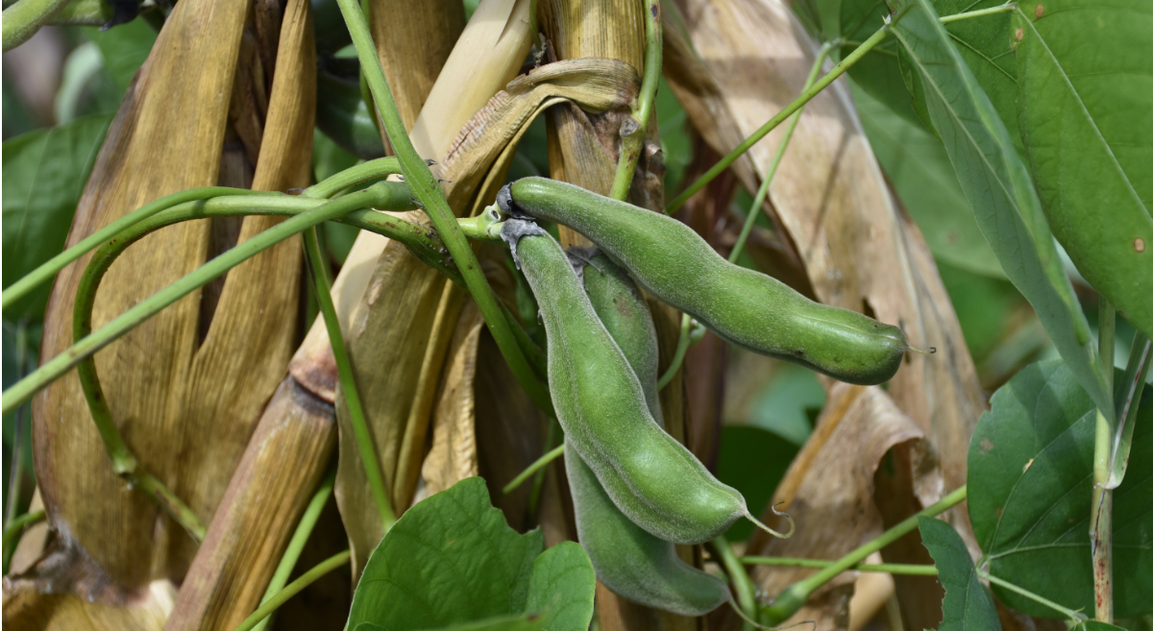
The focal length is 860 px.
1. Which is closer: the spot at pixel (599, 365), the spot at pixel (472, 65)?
the spot at pixel (599, 365)
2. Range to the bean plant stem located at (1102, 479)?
about 221 mm
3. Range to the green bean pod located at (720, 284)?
about 194 mm
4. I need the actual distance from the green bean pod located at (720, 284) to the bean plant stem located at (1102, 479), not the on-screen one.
about 117 mm
